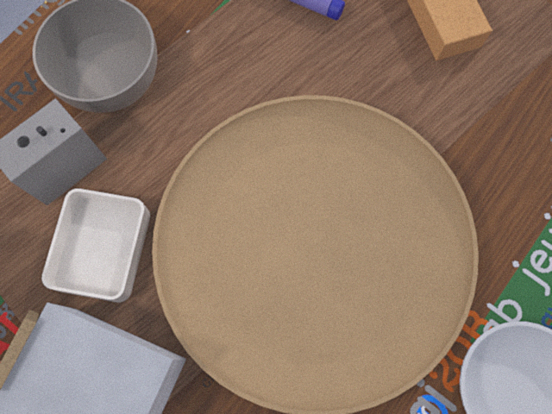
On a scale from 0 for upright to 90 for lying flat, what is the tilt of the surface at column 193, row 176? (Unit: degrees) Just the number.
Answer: 61
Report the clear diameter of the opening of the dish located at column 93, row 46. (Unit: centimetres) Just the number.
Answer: 9.8
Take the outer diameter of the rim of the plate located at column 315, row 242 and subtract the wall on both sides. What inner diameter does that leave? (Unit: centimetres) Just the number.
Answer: 25.4
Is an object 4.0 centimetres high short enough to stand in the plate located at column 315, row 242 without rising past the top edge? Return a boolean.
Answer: False
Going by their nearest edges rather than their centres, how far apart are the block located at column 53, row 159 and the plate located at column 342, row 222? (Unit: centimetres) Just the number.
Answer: 6.7
